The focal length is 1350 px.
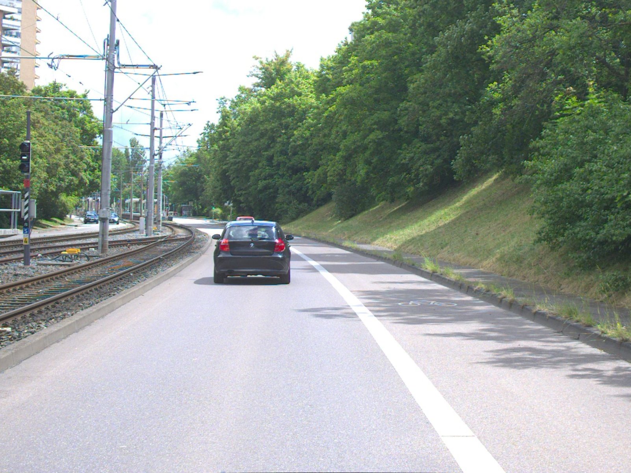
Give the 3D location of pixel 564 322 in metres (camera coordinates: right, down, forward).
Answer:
(3.38, 1.16, 18.36)

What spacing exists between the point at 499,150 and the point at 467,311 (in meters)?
30.4

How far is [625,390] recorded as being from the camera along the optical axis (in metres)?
12.0

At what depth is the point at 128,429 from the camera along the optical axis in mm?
9783

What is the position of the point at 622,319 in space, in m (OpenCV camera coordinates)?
(4.19, 1.12, 18.41)

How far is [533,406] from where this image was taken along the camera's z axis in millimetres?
11039

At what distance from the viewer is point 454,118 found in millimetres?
68759

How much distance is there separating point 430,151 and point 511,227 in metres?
32.9

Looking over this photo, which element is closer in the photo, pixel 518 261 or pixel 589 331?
pixel 589 331

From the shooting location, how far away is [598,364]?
46.2ft

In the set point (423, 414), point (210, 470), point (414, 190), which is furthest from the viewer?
point (414, 190)

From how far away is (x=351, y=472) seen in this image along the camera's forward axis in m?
8.15

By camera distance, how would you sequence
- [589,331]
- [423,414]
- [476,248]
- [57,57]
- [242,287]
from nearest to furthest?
[423,414]
[589,331]
[242,287]
[476,248]
[57,57]

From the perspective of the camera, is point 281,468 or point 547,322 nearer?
point 281,468

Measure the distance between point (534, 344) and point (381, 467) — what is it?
8.26 meters

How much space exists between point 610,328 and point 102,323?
686cm

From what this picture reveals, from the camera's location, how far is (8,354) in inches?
523

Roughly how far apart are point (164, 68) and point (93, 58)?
2776 mm

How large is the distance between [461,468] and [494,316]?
1261 centimetres

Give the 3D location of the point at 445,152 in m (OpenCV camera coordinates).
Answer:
(6.92, -4.45, 72.08)

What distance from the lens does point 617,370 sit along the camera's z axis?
44.3 ft

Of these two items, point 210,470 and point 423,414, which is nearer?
point 210,470

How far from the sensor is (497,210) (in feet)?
168
